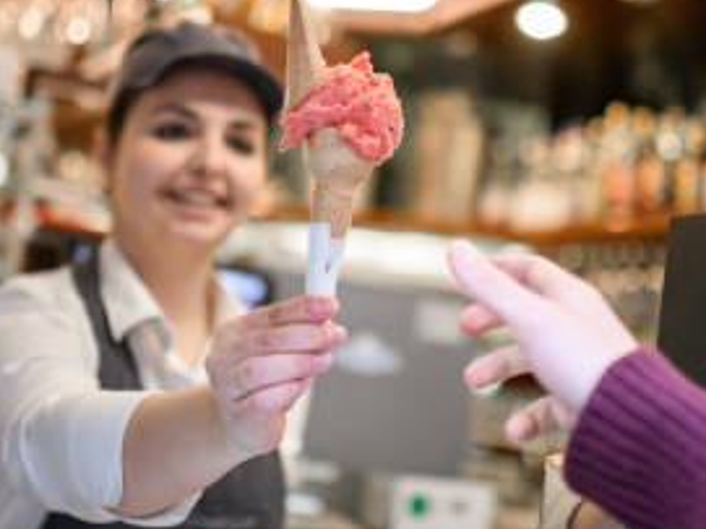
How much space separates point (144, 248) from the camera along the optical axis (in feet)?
6.74

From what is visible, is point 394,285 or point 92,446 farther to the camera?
point 394,285

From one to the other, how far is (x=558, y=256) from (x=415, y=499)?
6.22 feet

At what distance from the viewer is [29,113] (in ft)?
10.4

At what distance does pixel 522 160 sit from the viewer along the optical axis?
6.35 m

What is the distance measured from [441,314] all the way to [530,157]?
183 centimetres

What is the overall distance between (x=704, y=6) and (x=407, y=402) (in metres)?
1.82

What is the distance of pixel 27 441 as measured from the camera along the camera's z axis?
5.11 feet

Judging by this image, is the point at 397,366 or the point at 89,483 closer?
the point at 89,483

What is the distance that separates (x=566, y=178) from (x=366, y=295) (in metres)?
1.60

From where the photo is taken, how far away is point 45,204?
358cm

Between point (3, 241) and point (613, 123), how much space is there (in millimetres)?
3243

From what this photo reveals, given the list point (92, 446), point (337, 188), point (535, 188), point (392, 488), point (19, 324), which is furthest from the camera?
point (535, 188)

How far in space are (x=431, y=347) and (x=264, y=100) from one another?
100 inches

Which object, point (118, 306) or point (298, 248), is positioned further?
point (298, 248)

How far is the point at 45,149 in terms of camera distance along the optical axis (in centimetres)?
349

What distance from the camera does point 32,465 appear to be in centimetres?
154

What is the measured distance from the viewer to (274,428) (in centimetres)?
127

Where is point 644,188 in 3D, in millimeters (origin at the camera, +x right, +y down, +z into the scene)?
(1160, -300, 5198)

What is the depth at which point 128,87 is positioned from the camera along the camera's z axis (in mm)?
2044

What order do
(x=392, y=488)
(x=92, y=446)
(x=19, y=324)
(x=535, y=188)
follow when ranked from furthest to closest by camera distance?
(x=535, y=188), (x=392, y=488), (x=19, y=324), (x=92, y=446)

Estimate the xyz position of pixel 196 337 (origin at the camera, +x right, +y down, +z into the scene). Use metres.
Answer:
(-0.25, 0.12, 2.15)

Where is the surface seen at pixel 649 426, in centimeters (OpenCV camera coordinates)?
(19, 11, 86)
